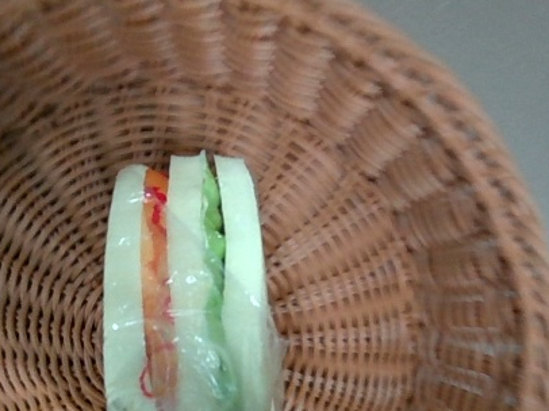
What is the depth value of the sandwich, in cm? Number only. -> 14.9
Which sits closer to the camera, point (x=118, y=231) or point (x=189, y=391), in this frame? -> point (x=189, y=391)
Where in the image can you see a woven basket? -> (x=400, y=225)
